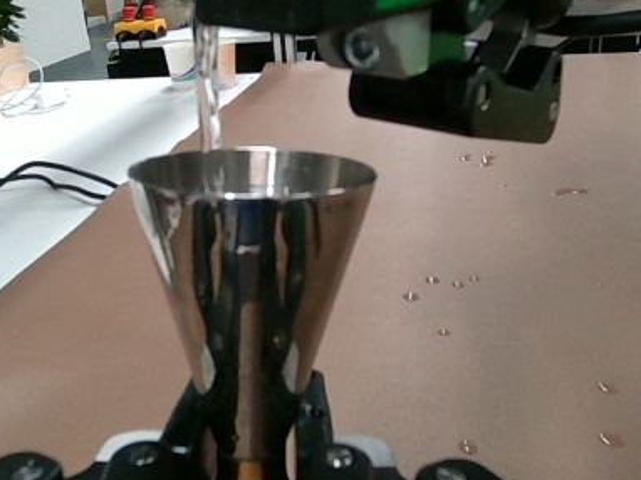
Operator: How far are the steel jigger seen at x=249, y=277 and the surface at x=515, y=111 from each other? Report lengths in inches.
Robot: It comes to 5.2 inches.
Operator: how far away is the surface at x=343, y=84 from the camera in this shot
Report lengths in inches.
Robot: 44.7 inches.
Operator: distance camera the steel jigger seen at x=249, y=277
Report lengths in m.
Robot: The depth is 0.112 meters.
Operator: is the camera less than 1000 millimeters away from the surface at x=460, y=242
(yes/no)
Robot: yes
